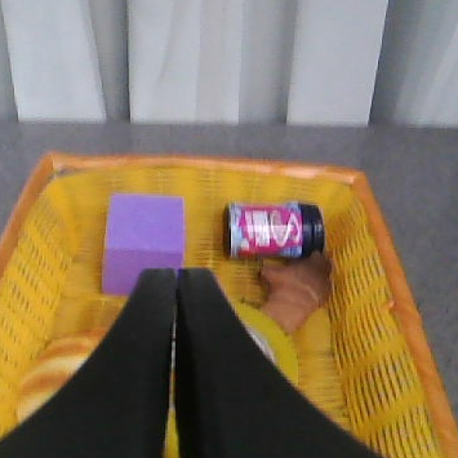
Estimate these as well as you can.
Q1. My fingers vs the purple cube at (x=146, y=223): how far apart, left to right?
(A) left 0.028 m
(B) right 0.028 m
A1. (A)

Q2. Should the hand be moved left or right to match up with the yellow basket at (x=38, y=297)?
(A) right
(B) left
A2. (B)

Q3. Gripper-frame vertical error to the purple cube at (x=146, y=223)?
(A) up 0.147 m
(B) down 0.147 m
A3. (B)

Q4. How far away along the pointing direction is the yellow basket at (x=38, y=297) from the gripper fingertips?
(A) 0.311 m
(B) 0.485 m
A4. (A)

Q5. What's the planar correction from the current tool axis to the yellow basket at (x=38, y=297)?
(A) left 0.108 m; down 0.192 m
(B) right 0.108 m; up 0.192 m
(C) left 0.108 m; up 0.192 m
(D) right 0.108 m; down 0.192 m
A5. (A)

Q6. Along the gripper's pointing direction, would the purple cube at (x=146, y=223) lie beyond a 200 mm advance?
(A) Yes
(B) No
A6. (A)

